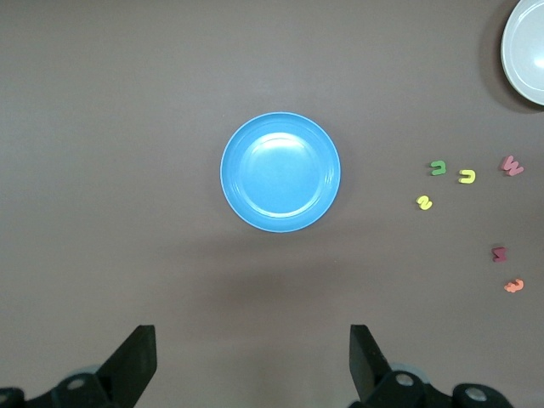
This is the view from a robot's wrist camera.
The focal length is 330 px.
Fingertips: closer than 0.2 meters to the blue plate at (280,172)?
No.
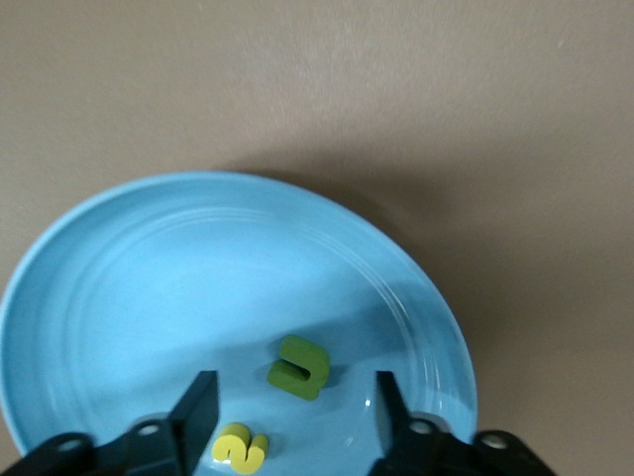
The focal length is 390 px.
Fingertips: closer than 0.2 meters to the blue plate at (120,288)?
Yes.
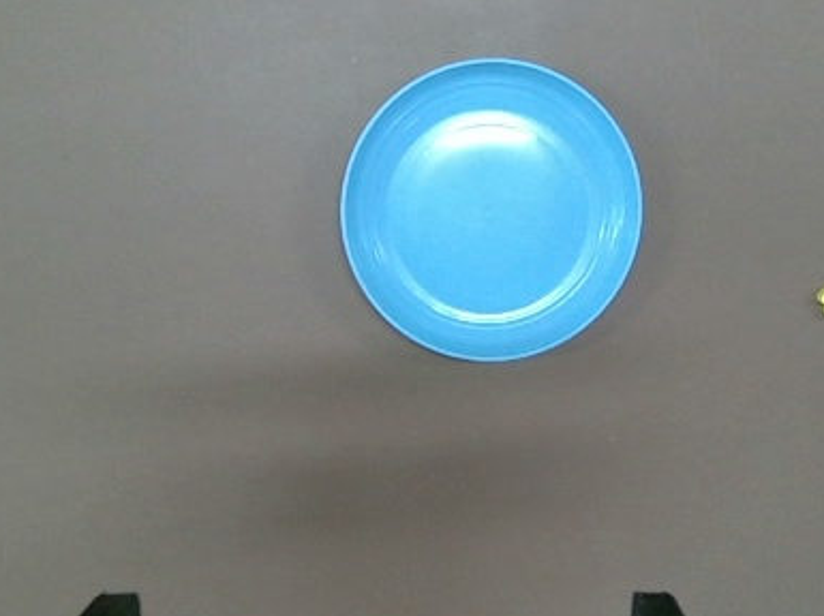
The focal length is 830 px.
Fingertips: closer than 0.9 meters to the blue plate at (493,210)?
Yes.
